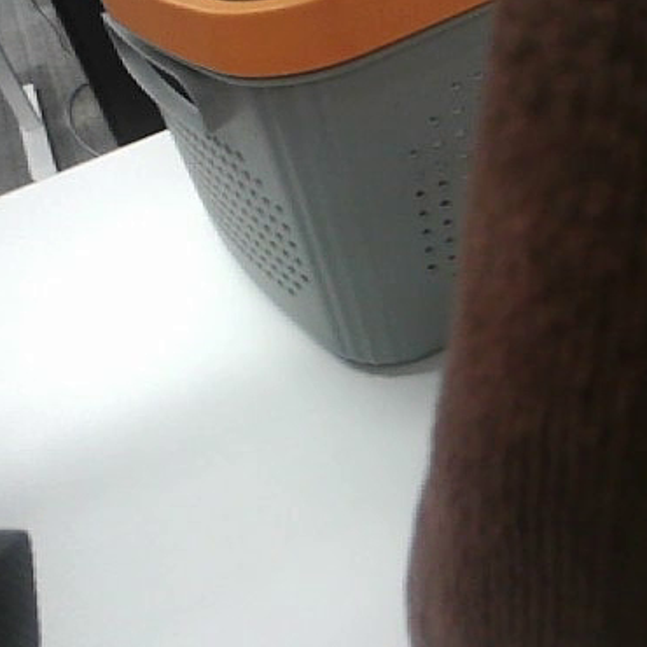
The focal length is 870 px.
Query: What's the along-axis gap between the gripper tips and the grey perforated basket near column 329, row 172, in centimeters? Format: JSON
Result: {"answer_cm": 16.0}
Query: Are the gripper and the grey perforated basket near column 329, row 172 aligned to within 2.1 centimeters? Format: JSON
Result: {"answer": false}
